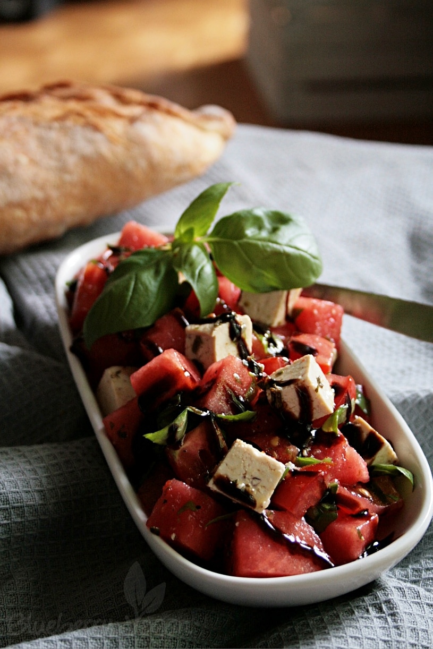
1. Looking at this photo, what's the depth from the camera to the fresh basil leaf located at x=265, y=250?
40.8 cm.
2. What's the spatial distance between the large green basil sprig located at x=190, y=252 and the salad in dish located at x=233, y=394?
6.7 cm.
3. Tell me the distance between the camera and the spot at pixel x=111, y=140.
54.1 cm.
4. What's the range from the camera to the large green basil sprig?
40.5 cm.
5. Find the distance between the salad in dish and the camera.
36.3 cm.
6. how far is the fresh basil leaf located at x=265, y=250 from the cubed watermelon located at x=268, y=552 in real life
12.2 cm.
